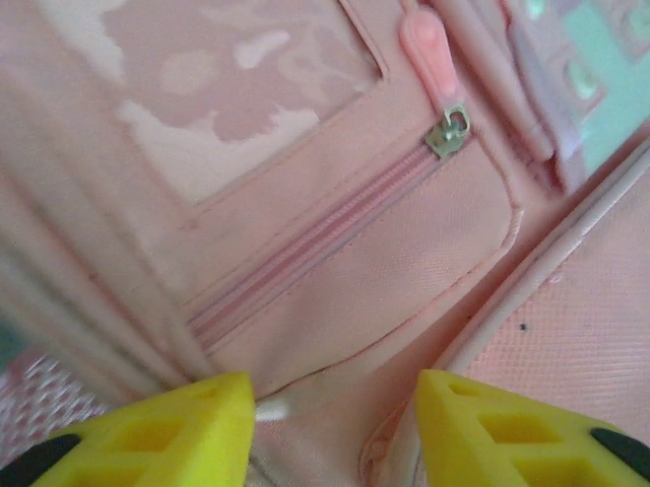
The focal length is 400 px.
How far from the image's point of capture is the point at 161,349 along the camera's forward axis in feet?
0.30

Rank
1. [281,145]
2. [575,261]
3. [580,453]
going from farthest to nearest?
[575,261] → [281,145] → [580,453]

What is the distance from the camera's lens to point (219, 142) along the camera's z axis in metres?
0.10

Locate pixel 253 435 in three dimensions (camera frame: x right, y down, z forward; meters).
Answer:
(-0.018, 0.047, 0.096)

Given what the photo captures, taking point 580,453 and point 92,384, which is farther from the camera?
point 92,384

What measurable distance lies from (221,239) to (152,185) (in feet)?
0.07

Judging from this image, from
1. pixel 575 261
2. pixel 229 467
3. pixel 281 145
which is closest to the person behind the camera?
pixel 229 467

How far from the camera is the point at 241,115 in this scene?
102 millimetres

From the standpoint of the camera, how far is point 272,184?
10.3 cm

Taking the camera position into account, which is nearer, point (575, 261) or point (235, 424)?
point (235, 424)

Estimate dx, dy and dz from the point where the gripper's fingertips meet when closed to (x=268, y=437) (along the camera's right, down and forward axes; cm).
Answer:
(-1.6, 1.4, 0.6)

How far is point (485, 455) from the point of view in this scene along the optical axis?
58 millimetres

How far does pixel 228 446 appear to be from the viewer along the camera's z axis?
0.08 meters

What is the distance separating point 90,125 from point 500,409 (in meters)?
0.10

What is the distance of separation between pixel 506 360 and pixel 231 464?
8.2 cm

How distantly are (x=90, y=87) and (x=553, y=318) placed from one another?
14.3 centimetres

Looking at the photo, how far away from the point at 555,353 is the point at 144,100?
137 millimetres

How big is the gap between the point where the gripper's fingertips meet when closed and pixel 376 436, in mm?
27

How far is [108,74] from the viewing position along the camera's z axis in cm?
9.2

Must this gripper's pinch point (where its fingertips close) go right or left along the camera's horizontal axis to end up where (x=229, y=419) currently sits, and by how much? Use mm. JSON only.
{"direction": "left", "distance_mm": 21}

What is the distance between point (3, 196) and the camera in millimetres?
80

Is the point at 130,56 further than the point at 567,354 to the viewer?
No

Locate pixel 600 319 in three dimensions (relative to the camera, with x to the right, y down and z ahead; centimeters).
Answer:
(9.1, 2.6, 13.1)

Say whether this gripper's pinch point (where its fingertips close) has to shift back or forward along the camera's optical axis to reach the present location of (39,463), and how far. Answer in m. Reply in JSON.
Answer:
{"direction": "back", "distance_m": 0.036}

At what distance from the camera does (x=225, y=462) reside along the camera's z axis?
3.02 inches

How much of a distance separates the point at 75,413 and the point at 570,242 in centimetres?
14.7

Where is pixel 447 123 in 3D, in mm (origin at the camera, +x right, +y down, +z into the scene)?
(37, -36, 121)
